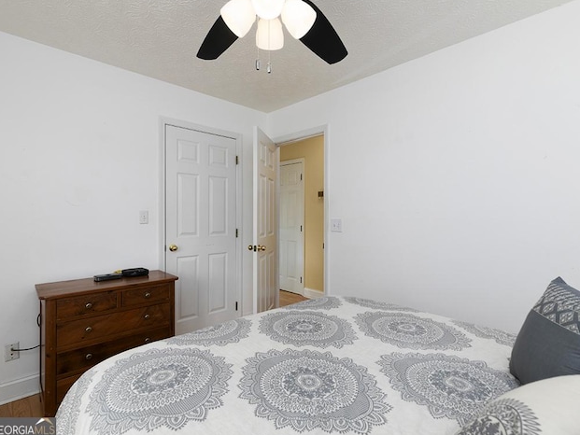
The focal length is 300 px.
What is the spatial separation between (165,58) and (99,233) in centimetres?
144

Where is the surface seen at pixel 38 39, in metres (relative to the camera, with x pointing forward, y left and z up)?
(2.00, 1.70, 1.20)

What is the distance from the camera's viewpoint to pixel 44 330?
1837mm

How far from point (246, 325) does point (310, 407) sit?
25.6 inches

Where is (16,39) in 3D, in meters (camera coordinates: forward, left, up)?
(1.96, 1.82, 1.18)

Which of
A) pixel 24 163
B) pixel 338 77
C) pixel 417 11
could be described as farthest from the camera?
pixel 338 77

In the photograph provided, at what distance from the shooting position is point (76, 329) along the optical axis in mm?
1863

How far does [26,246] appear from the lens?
202 centimetres

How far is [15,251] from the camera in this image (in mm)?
1982

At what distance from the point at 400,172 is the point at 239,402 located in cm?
201

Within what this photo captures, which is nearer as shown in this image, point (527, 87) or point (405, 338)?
point (405, 338)

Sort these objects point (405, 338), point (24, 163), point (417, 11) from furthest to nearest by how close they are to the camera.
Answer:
point (24, 163) > point (417, 11) > point (405, 338)

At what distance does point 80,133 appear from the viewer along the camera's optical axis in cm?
223

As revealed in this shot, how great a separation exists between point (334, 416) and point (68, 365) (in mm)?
1883

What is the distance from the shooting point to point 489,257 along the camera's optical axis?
6.28 feet

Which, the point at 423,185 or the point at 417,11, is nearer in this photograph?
the point at 417,11

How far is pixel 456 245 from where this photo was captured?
6.75 ft

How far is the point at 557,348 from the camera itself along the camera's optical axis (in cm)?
84

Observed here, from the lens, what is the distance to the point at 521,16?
5.74ft

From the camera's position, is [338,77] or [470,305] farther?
[338,77]

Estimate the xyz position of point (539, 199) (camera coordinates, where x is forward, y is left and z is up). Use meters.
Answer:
(1.74, -1.45, 0.11)

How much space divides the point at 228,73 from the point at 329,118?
3.26ft

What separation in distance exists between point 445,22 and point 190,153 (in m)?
2.22
